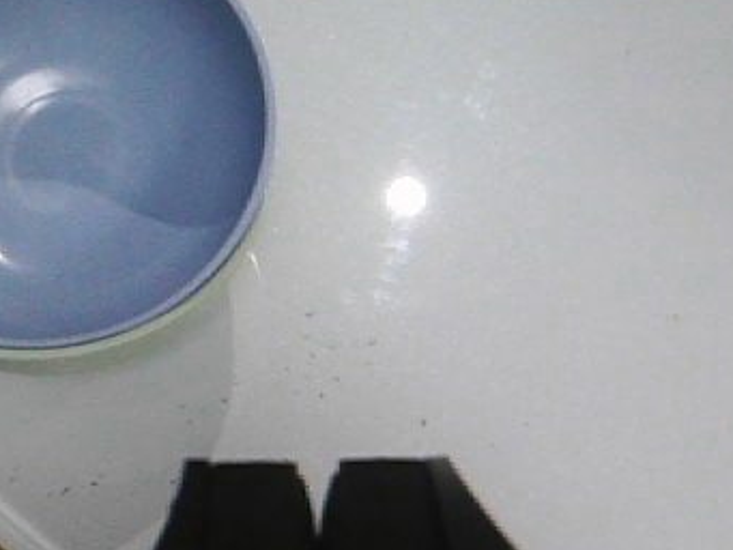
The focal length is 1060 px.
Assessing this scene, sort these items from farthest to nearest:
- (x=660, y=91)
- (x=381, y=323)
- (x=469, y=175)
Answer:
(x=660, y=91) → (x=469, y=175) → (x=381, y=323)

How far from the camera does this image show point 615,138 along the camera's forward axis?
0.417 metres

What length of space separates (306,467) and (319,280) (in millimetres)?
68

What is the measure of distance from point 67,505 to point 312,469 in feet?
0.255

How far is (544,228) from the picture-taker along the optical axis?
394 mm

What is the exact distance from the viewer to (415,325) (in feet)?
1.214

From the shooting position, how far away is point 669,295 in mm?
387

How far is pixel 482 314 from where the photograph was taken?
375 millimetres

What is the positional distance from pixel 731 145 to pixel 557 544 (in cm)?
17.7

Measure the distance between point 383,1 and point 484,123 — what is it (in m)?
0.071

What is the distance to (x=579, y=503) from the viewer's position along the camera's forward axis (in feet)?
1.140

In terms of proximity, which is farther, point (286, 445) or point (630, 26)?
point (630, 26)

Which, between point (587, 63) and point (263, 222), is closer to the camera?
point (263, 222)

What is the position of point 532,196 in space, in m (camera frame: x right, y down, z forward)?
(0.062, -0.029, 0.400)

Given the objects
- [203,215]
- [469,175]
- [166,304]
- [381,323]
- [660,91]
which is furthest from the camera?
[660,91]

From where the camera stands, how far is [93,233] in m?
0.350

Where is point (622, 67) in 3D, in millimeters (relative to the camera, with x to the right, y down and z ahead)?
(103, -84, 434)

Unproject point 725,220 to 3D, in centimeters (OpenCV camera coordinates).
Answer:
(13.3, -2.1, 40.5)

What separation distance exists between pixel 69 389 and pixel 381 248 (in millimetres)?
120

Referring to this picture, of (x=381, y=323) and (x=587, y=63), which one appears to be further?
(x=587, y=63)

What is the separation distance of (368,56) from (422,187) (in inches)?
2.51

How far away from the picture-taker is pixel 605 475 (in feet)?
1.159

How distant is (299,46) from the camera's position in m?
0.421
